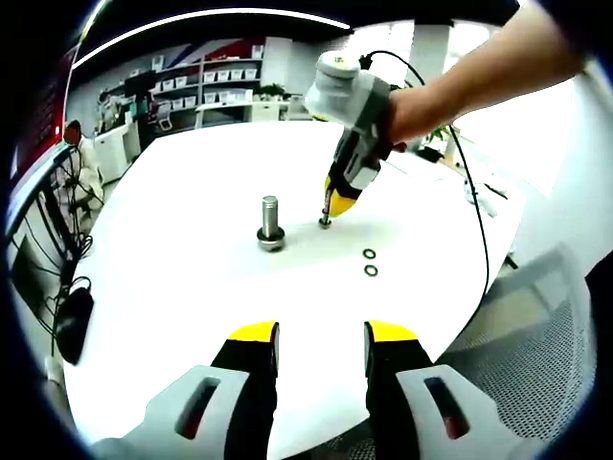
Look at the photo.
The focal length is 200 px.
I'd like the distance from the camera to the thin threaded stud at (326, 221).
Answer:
11.6 inches
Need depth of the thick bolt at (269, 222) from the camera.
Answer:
9.1 inches
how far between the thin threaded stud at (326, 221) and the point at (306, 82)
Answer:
190.3 inches
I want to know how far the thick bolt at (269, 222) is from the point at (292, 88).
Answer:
187.3 inches
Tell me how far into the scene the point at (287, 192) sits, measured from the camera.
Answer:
14.6 inches
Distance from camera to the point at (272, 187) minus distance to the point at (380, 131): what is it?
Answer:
7.8 inches
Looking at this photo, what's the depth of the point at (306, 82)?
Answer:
146.0 inches
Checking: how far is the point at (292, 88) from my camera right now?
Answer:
145.3 inches
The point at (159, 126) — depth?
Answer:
115.6 inches
